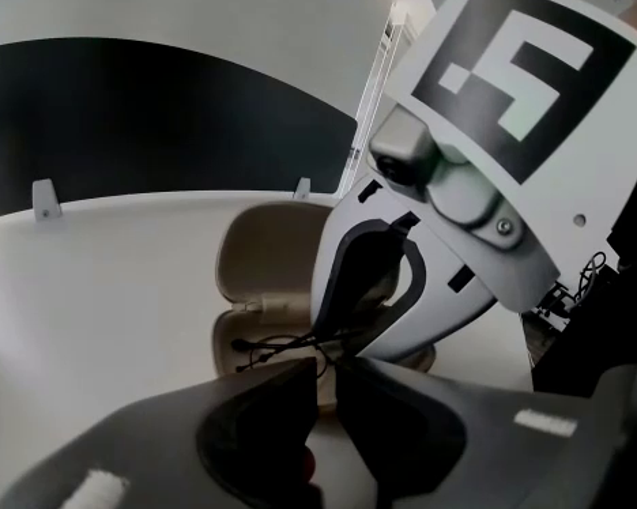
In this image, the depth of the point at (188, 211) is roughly 0.313 m.
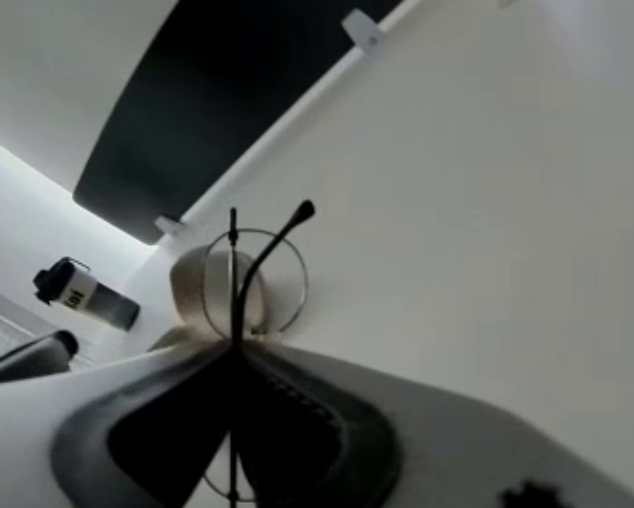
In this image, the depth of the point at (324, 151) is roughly 0.330 m.
